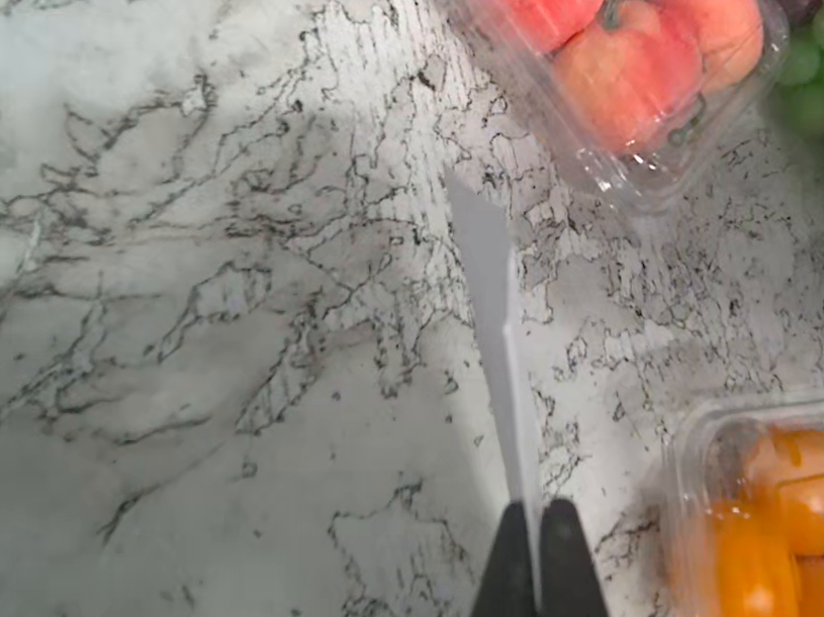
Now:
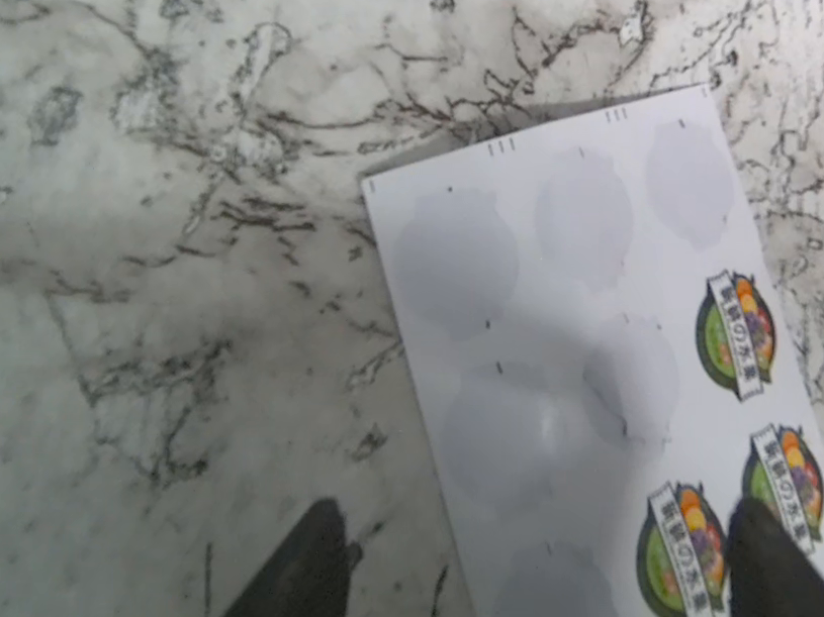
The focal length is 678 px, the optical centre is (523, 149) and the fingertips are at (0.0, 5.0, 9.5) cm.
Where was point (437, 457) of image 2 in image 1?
[40, 521]
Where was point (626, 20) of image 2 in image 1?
[187, 94]
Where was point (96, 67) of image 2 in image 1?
out of view
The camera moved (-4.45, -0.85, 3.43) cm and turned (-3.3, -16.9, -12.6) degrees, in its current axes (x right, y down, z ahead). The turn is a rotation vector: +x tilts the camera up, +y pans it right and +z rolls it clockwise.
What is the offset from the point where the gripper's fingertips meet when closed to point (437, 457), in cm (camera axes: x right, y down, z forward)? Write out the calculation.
Match in image 1: (40, 521)
Lens distortion: small
Without the rotation = (40, 521) rotated by (3.3, 16.9, 12.6) degrees = (251, 347)
Parallax in x = 251 − 437 = -186 px
Pixels from centre = 251 − 523 = -272 px
Depth = (focal length × move right − pixels from centre × move ahead) ÷ parallax = (678 × (-4.45) − (-272) × 3.43) ÷ (-186) = (-3017.1 − (-932.96)) ÷ (-186) = -2084.14 ÷ (-186) = 11.2 cm
Right of the camera ≈ -1.4 cm
Down from the camera ≈ 4.8 cm
From the fingertips = (right, down, depth) − fingertips = (-1.4, 4.8, 11.2) − (0.0, 5.0, 9.5) = (-1.4, -0.2, 1.7) cm
Would the fingertips close on that exact spot? no
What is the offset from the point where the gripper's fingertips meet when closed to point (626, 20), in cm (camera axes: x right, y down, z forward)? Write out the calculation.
Match in image 1: (187, 94)
Lens distortion: small
Without the rotation = (187, 94) rotated by (3.3, 16.9, 12.6) degrees = (429, 16)
Parallax in x = 429 − 626 = -197 px
Pixels from centre = 429 − 523 = -94 px
Depth = (focal length × move right − pixels from centre × move ahead) ÷ parallax = (678 × (-4.45) − (-94) × 3.43) ÷ (-197) = (-3017.1 − (-322.42)) ÷ (-197) = -2694.68 ÷ (-197) = 13.7 cm
Right of the camera ≈ 2.1 cm
Down from the camera ≈ -2.4 cm
From the fingertips = (right, down, depth) − fingertips = (2.1, -2.4, 13.7) − (0.0, 5.0, 9.5) = (2.1, -7.4, 4.2) cm
Would the fingertips close on that exact spot? no
